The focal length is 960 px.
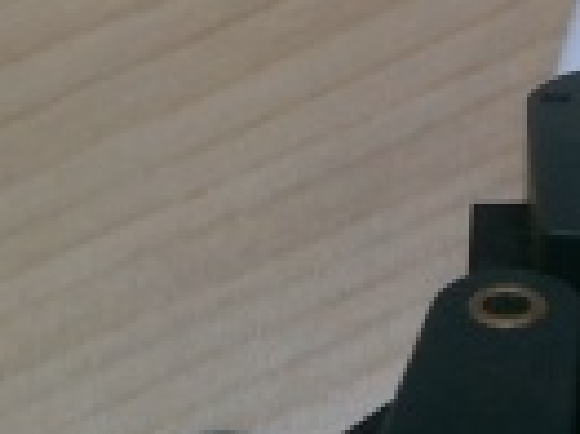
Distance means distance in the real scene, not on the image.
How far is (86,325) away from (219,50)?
47 millimetres

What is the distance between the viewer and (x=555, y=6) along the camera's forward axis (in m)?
0.15

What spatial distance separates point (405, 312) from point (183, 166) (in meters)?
0.04

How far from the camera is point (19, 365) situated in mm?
152

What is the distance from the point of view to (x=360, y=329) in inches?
5.50

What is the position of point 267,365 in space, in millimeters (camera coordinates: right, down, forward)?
(-2, 20, 141)

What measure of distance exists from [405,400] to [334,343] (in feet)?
0.24

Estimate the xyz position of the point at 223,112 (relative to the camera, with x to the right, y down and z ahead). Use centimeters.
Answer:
(-1.0, -1.7, 15.9)

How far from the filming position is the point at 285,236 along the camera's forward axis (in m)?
0.15

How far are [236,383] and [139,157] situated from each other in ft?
0.13

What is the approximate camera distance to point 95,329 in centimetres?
15.0

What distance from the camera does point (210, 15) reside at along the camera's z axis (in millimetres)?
166

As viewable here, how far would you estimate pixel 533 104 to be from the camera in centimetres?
10.4

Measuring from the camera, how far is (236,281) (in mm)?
147

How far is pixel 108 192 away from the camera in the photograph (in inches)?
6.23

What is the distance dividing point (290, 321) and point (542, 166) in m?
0.06

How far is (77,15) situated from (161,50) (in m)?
0.02

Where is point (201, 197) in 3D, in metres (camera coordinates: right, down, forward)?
(-0.013, -0.003, 0.154)
